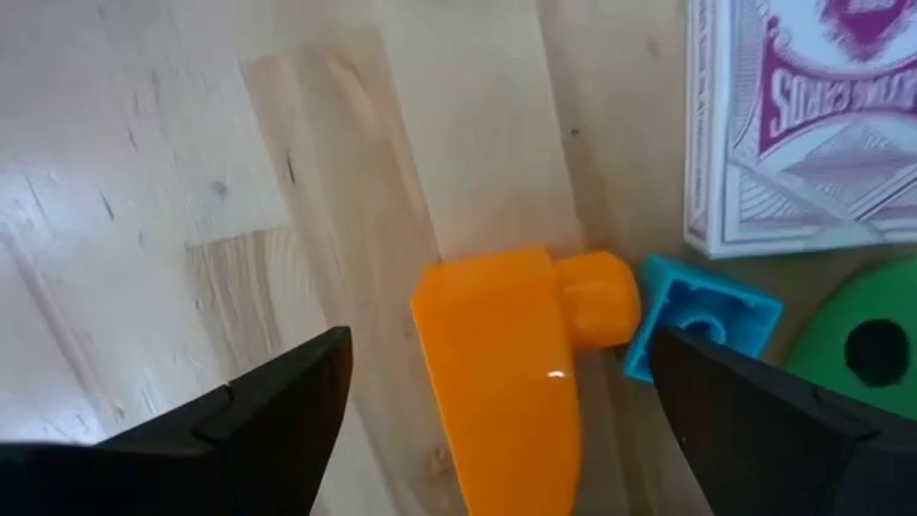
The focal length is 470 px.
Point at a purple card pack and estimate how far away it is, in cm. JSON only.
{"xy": [803, 129], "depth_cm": 11.1}
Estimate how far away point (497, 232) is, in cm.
14.3
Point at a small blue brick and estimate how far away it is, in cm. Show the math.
Location: (702, 323)
Endpoints: (642, 315), (760, 355)
Size in the image = √((760 - 642)² + (355 - 315)²) = 125 px
Real size ≈ 3.4 cm
Distance from the camera = focal length · real size / size in the image = 470 · 3.4 / 125 = 12.8 cm
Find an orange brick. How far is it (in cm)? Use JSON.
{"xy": [502, 373], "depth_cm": 12.0}
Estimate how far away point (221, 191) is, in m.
0.146
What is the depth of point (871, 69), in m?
0.106
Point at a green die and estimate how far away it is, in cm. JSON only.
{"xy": [867, 344], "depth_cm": 11.8}
